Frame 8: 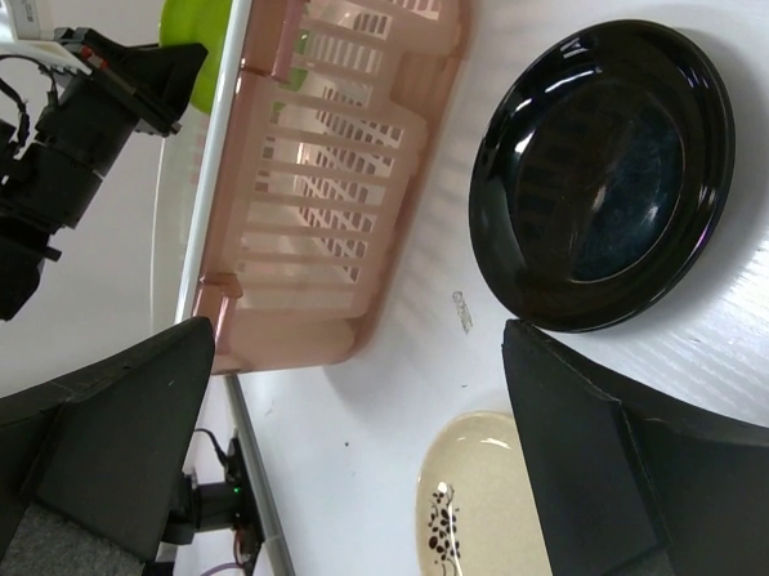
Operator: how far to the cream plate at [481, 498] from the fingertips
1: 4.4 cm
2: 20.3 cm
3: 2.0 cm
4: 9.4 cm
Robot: 2
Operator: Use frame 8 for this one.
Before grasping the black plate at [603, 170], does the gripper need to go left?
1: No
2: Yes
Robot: 1
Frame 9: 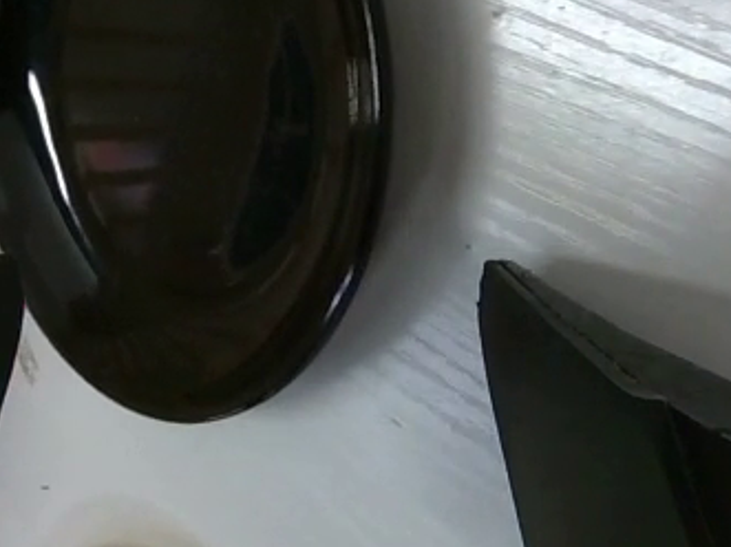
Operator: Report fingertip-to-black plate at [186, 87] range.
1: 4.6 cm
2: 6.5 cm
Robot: 2
